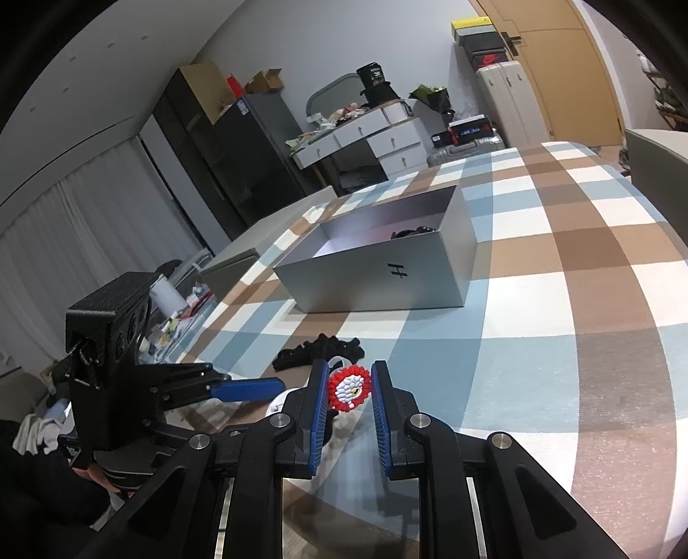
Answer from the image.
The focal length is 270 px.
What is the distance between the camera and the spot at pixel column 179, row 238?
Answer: The depth is 118.9 in.
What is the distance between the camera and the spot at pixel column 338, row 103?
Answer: The depth is 73.9 in.
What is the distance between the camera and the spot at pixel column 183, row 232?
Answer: The depth is 120.4 in.
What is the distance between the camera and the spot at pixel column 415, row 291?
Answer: The depth is 7.8 in.
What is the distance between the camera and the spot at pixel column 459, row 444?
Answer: The depth is 2.5 in.
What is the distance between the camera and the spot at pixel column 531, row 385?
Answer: The depth is 4.2 in.
